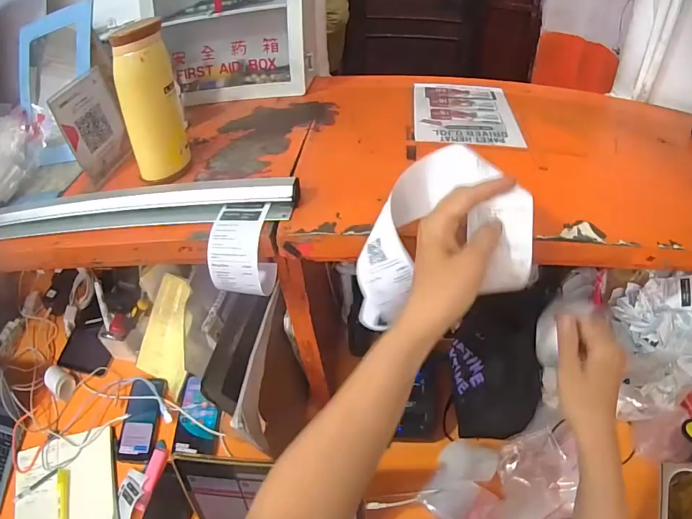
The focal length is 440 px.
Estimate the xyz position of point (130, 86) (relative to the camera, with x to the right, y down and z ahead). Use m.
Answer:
(-0.259, -0.201, 0.442)

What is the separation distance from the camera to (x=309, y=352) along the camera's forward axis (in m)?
0.616

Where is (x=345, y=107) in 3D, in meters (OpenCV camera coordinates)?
(-0.008, -0.226, 0.635)

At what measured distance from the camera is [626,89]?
71.9 cm

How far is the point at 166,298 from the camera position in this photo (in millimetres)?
768

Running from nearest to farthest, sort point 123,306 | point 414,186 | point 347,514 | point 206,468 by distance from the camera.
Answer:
point 347,514
point 414,186
point 206,468
point 123,306

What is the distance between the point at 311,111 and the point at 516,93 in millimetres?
341

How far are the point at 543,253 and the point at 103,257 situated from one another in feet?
1.647

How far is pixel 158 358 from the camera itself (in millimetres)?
782

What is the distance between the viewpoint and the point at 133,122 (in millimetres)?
474

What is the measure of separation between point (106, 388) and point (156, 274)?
277mm

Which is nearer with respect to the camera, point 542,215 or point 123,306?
point 542,215

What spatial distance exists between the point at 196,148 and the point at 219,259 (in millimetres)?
229

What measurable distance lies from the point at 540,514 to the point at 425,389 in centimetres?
27.4

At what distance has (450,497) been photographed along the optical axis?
1.867 feet

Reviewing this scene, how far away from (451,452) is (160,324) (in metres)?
0.561

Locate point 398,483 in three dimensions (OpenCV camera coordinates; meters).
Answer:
(0.066, 0.326, 0.582)

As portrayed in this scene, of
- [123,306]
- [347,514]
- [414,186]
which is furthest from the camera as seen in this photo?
[123,306]

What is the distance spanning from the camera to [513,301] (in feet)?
1.916

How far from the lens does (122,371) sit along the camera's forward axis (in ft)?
2.639

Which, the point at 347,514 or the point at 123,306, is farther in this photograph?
the point at 123,306

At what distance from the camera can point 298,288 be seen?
1.726ft
